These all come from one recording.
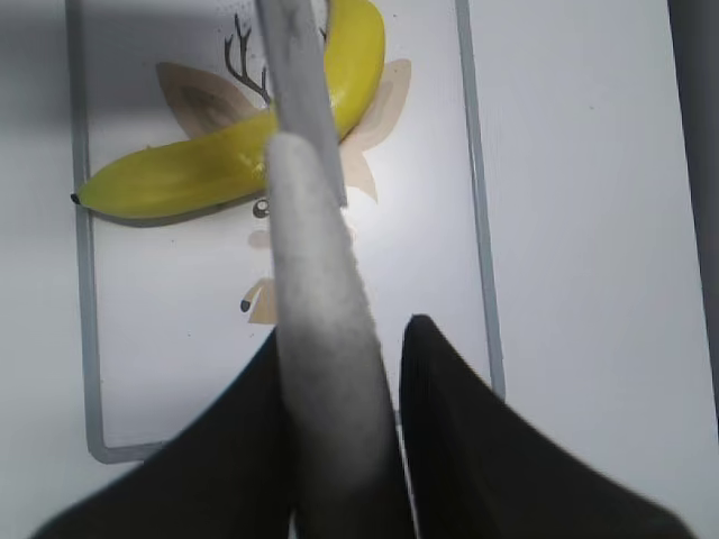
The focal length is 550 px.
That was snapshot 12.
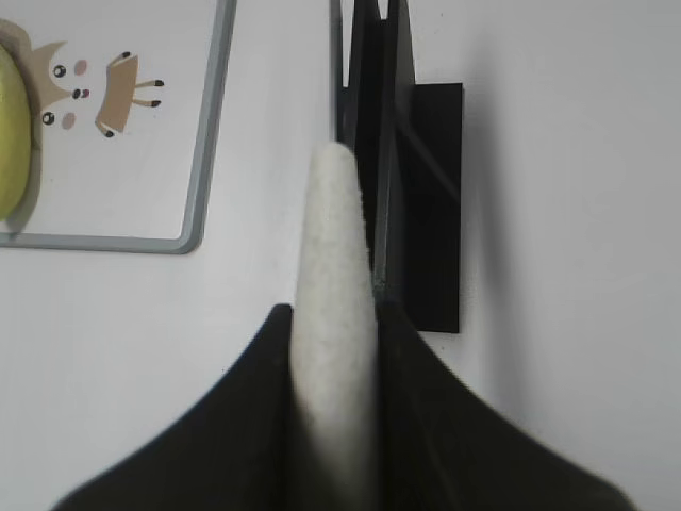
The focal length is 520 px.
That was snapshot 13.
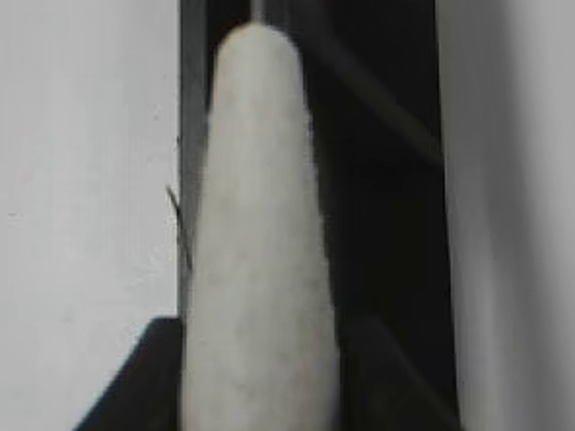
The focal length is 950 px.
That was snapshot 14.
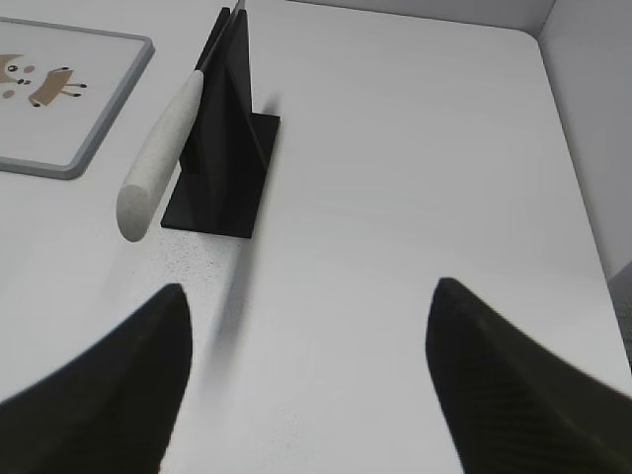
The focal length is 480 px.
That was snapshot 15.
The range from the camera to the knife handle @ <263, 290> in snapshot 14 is 0.097 meters.
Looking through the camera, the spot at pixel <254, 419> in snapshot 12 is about 0.081 meters away.
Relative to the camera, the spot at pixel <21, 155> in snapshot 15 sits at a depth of 0.451 meters.
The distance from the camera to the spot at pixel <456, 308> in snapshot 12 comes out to 0.313 meters.
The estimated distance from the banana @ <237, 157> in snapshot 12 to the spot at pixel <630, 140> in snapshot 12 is 0.234 meters.
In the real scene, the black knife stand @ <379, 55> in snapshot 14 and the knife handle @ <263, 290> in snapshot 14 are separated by 0.198 meters, point to point.
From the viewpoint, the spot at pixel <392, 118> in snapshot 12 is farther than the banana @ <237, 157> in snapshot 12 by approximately 0.046 meters.
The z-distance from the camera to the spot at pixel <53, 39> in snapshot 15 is 0.559 meters.
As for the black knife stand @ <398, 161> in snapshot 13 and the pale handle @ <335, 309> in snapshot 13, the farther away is the black knife stand.
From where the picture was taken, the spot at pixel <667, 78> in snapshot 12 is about 0.341 meters away.
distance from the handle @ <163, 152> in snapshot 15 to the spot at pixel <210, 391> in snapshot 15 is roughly 0.172 meters
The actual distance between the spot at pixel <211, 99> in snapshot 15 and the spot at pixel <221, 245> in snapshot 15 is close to 0.127 meters.
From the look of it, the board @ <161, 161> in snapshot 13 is 0.357 meters from the camera.
